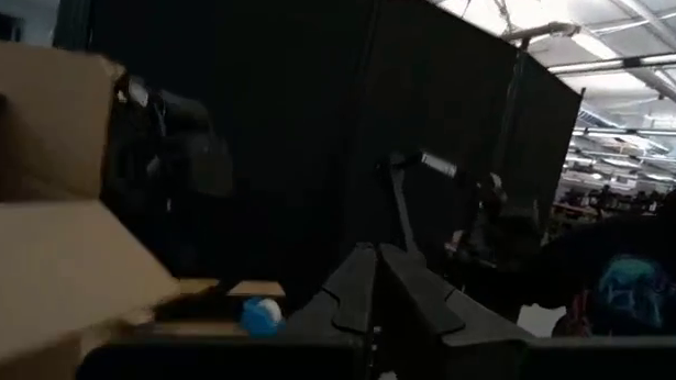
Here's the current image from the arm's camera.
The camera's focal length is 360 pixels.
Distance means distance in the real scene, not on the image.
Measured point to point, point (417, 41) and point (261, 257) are 90.4 cm apart.
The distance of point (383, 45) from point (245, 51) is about 46.1 cm.
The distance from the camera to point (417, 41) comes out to 125.1 cm.
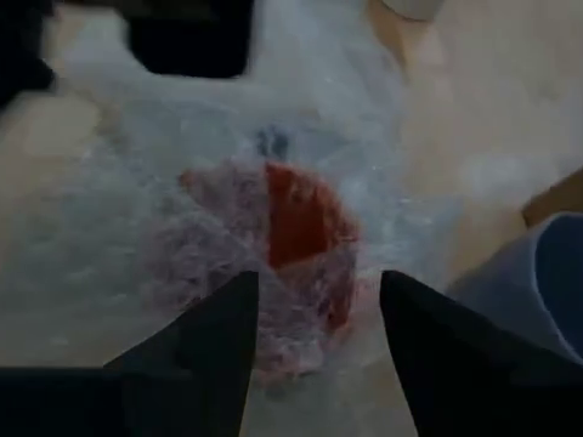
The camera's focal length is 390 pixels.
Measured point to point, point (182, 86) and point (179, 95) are 0.9 cm apart.
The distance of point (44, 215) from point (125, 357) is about 21.9 cm.
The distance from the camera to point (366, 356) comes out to 24.7 cm.
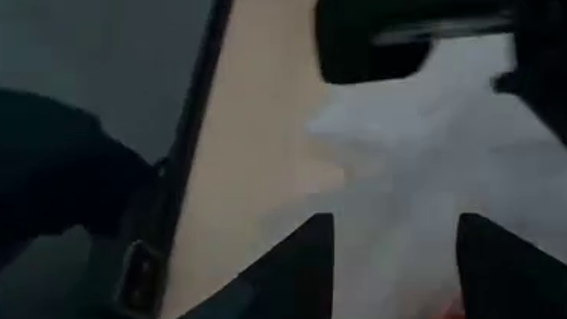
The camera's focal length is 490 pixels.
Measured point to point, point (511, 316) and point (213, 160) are 33.0 cm apart.
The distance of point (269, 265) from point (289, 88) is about 34.1 cm.
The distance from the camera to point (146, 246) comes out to 32.9 cm.
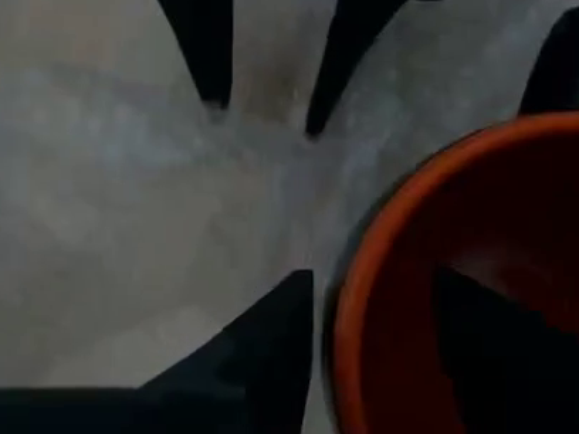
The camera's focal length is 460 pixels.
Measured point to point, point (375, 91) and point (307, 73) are 3.1 cm apart.
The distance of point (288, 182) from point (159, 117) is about 6.7 cm.
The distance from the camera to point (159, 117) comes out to 20.9 cm.
